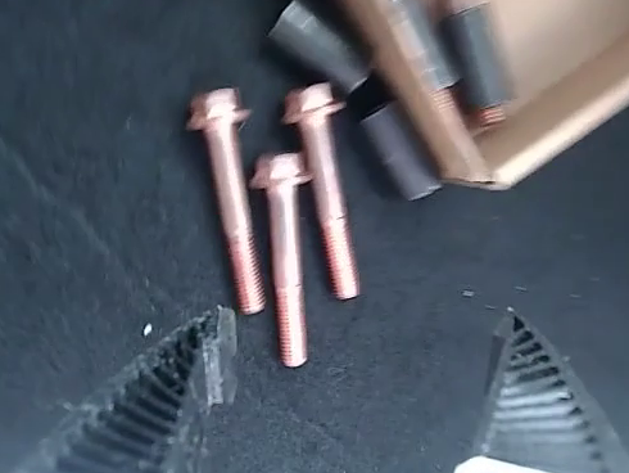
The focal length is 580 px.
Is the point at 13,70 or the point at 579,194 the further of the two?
the point at 579,194

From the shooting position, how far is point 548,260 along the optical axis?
0.255 meters

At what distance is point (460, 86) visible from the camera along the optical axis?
210 mm

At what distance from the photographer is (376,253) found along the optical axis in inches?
9.30

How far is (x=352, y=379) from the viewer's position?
0.799 ft

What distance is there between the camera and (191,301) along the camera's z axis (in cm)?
21.5

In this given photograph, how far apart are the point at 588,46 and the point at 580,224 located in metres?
0.074

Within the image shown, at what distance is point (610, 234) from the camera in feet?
0.851

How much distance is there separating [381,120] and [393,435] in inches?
5.20

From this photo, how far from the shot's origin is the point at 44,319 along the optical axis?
0.203 metres

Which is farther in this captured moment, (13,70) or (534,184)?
(534,184)

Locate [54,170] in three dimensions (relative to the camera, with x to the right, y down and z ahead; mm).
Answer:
(-88, -22, 193)

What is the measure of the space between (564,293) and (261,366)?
13.4 centimetres

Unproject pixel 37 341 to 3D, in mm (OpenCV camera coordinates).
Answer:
(-98, 37, 204)

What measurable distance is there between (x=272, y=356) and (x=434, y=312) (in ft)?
0.228

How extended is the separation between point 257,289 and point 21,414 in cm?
9.4

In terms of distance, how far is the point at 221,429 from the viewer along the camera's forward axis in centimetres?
23.2

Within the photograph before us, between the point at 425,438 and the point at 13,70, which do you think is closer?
the point at 13,70

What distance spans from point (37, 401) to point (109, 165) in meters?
0.088

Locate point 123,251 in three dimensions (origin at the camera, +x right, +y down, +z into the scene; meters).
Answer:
(-0.068, 0.005, 0.205)

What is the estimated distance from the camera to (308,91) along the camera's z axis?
0.651ft
